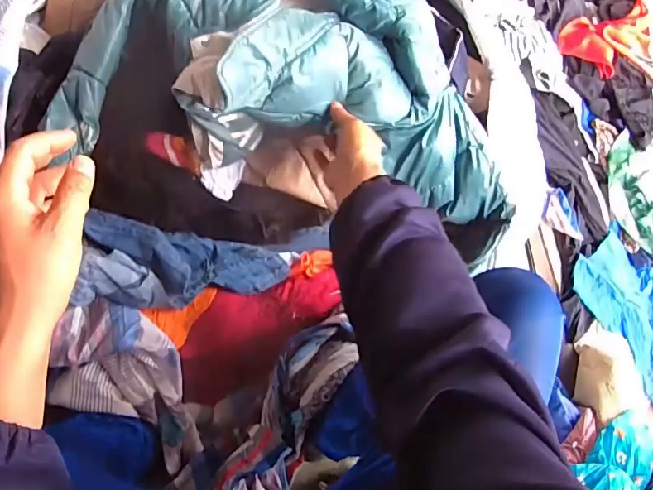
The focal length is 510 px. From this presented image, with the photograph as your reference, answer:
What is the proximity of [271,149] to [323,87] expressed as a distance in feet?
0.537

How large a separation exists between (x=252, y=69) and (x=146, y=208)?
0.312 metres

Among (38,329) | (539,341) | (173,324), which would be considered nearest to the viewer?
(38,329)

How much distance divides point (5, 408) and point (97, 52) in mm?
563

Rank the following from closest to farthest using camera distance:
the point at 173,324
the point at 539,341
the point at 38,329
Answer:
1. the point at 38,329
2. the point at 539,341
3. the point at 173,324

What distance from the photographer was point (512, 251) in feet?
3.377

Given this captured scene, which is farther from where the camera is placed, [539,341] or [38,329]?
[539,341]

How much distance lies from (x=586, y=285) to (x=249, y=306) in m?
0.737

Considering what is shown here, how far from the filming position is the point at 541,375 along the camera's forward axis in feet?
1.643

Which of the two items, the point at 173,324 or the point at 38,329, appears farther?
the point at 173,324

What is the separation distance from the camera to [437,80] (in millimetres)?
690

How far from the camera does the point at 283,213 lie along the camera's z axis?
825 millimetres

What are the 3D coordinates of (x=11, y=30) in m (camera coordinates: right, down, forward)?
(-0.529, -0.387, 0.704)

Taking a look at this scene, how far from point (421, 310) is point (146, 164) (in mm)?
489

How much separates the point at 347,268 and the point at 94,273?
40.5 centimetres

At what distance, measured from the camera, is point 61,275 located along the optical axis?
29.1cm

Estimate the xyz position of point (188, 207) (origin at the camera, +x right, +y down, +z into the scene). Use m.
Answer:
(-0.207, -0.057, 0.744)

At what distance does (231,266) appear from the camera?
32.35 inches

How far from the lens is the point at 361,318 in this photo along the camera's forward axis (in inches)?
18.29

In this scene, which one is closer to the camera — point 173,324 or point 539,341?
point 539,341

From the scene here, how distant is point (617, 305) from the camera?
1.047m

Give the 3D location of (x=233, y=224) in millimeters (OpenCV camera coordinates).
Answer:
(-145, -32, 782)

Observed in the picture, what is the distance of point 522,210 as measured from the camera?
0.998m
